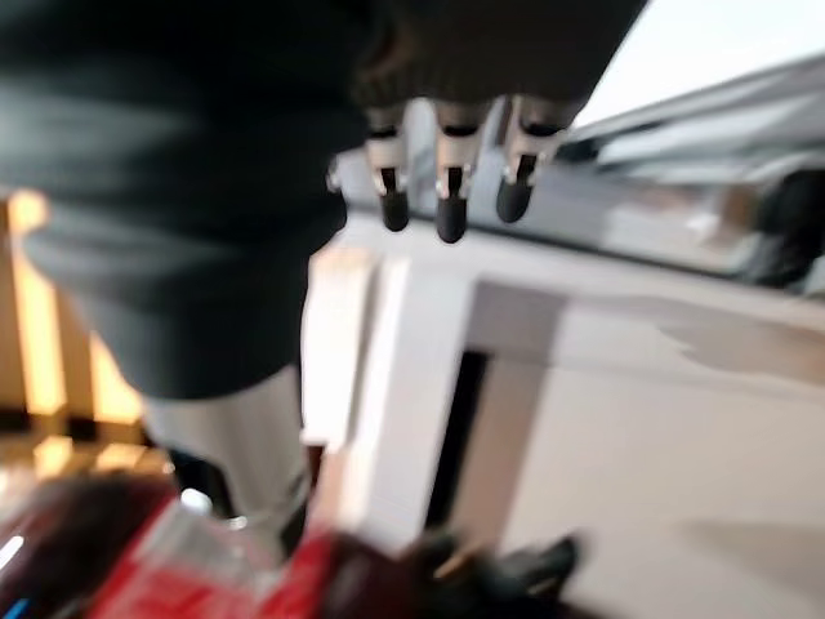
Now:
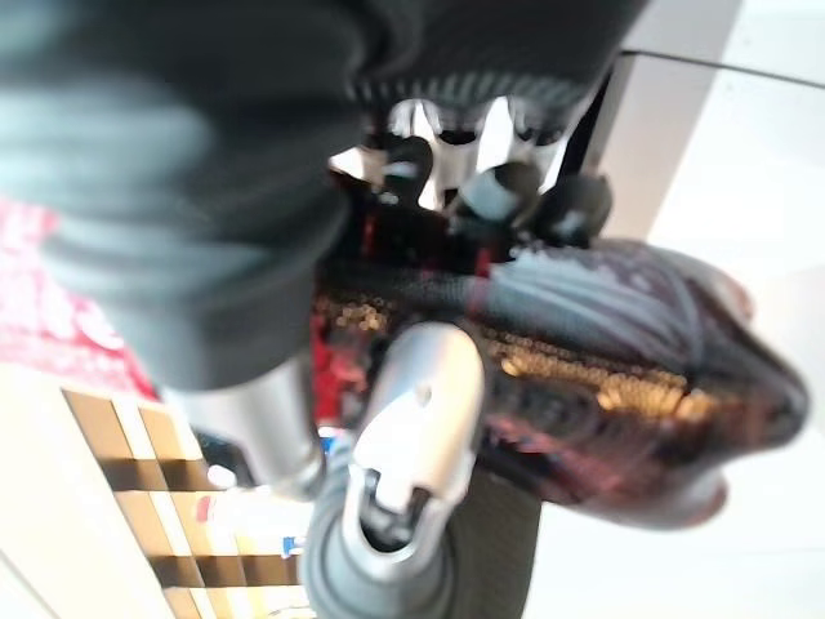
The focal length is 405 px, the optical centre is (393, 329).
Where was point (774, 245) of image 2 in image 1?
[657, 430]
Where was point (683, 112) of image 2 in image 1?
[573, 332]
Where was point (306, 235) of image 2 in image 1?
on the gripper
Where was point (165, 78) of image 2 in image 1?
on the gripper
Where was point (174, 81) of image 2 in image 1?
on the gripper
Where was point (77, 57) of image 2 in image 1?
on the gripper
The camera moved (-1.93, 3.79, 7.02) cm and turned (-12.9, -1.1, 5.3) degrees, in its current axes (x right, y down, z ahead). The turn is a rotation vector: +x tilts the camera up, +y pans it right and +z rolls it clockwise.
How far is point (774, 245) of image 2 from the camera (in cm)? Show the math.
In image 1: (657, 430)
Lens distortion: small
With the camera's turn undone = (657, 430) rotated by (12.9, 1.1, -5.3) degrees = (666, 313)
Disparity in x = 666 - 774 = -108 px
Pixels from centre = 666 - 393 = 273 px
Depth = (focal length * move right - pixels from centre * move ahead) / disparity = (405 * (-1.93) - 273 * 7.02) / (-108) = (-781.65 - 1916.46) / (-108) = -2698.11 / (-108) = 25.0 cm
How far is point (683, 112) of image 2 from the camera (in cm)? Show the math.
In image 1: (573, 332)
Lens distortion: small
With the camera's turn undone = (573, 332) rotated by (12.9, 1.1, -5.3) degrees = (583, 221)
Disparity in y = 221 - 112 = 109 px
Pixels from centre = 221 - 329 = -108 px
Depth = (focal length * move down - pixels from centre * move ahead) / disparity = (405 * 3.79 - (-108) * 7.02) / 109 = (1534.95 - (-758.16)) / 109 = 2293.11 / 109 = 21.0 cm
